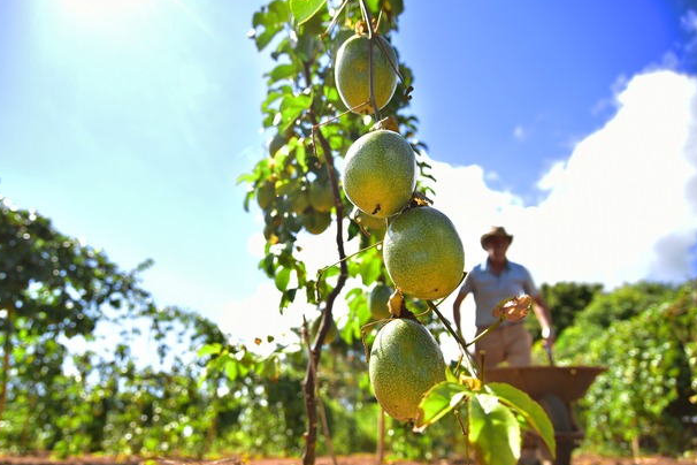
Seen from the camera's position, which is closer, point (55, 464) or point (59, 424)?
point (55, 464)

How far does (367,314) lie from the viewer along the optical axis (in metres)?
2.29

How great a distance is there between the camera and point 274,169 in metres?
2.31

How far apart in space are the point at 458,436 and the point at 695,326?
310 cm

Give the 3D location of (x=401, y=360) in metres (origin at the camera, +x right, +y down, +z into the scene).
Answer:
(0.10, 0.25, 0.99)

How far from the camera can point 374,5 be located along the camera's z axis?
239 centimetres

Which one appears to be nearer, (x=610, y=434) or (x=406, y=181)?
(x=406, y=181)

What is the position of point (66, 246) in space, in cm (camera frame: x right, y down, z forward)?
(-332, 17, 601)

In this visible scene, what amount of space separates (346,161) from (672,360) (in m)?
6.35

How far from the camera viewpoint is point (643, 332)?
6.57 meters

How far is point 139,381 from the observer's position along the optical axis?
6.71m

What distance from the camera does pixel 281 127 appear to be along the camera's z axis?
6.99 feet

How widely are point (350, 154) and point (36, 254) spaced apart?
5592mm

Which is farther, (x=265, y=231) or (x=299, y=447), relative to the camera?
(x=299, y=447)

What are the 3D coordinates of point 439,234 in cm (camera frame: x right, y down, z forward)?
(18, 0, 102)

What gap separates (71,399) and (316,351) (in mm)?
7220

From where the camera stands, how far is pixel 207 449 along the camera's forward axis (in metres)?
6.49

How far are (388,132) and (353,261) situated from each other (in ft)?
3.77

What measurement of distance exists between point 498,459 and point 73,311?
6326 mm

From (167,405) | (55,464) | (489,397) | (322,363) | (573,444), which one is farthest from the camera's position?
(322,363)

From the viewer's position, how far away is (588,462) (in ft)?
16.5

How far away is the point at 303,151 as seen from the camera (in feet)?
6.81

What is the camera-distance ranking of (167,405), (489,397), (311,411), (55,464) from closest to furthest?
(489,397) → (311,411) → (55,464) → (167,405)
